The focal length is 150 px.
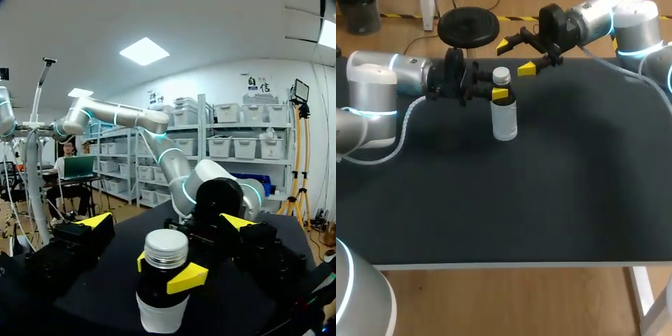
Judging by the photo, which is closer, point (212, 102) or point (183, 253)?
point (183, 253)

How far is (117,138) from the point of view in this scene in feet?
10.067

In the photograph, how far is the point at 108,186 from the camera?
2.962 m

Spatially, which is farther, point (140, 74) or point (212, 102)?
point (140, 74)

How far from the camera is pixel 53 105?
3.564 metres

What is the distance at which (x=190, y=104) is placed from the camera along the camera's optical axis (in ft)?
6.251

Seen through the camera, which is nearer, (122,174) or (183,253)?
(183,253)

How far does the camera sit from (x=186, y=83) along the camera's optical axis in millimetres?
2371

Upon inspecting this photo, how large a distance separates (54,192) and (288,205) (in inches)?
117.06

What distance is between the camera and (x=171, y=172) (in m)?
0.470

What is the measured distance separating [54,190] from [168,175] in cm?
193.0

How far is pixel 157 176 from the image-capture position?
2190 mm

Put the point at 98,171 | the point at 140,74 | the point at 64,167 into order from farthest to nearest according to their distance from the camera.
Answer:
the point at 98,171, the point at 140,74, the point at 64,167

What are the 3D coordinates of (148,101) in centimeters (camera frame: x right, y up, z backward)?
(-42.5, 141.0, -291.1)

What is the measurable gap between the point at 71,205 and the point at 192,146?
6.731 feet

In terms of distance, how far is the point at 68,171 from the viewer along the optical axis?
4.074ft

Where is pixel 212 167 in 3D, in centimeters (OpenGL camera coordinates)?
(11.5, 0.3, -36.6)

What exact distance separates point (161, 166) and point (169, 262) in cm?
42.2

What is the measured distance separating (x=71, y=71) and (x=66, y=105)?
232.8cm

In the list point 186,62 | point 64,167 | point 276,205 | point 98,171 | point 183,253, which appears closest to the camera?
point 183,253

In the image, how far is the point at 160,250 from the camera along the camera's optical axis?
0.111m

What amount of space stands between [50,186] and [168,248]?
142.0 cm

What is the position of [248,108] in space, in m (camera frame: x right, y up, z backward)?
(0.950, 0.703, -1.459)
